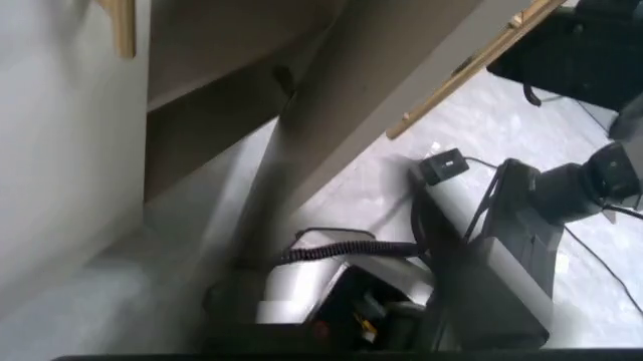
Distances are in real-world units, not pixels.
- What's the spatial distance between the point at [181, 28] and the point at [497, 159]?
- 138.4 cm
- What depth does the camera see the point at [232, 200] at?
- 77.9 cm
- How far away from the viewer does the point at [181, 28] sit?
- 40.5 cm
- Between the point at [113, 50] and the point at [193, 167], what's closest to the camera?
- the point at [113, 50]
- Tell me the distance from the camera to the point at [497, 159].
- 141.5 cm
